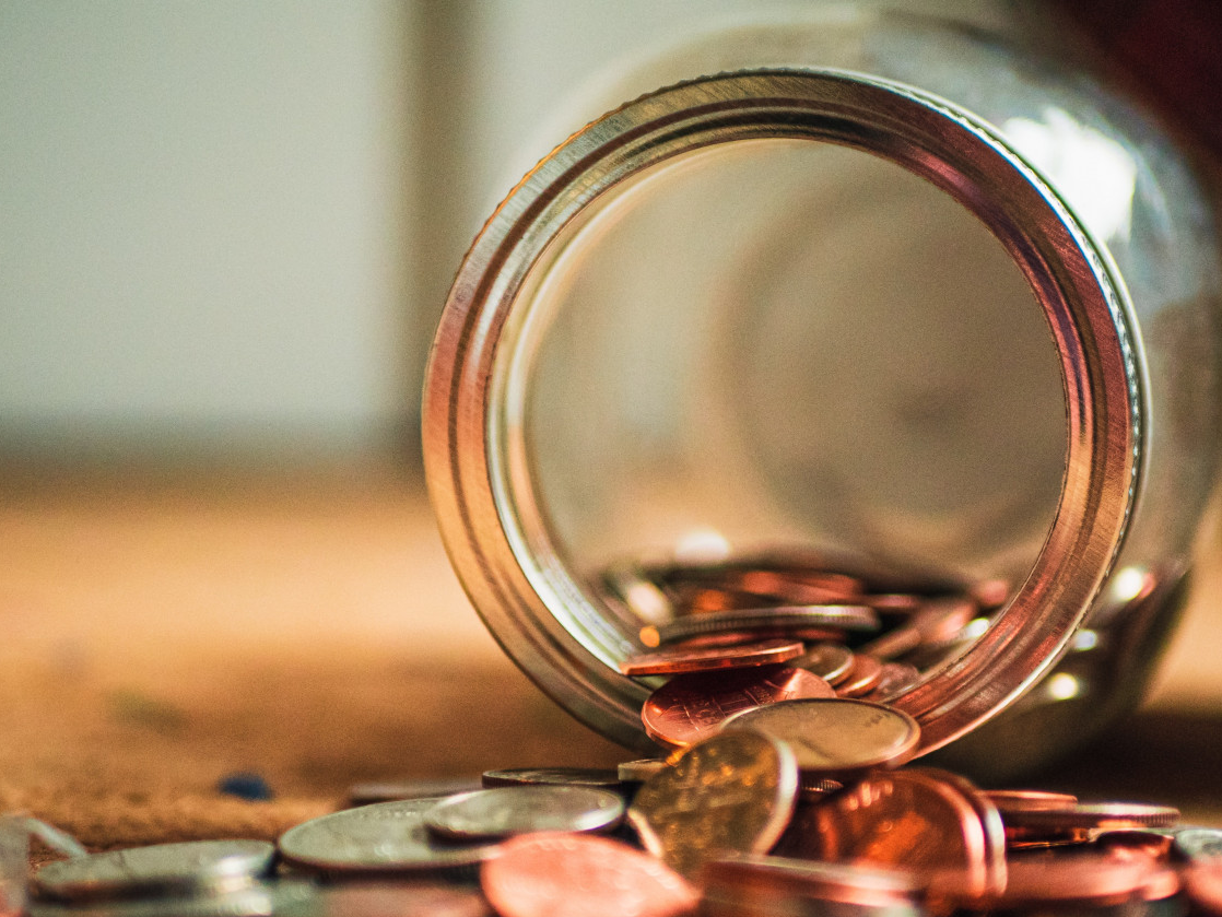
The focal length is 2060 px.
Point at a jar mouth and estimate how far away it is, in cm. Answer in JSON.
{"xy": [572, 212], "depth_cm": 21.4}
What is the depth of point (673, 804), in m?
0.192
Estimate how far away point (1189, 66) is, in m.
0.247
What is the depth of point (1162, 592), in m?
0.233
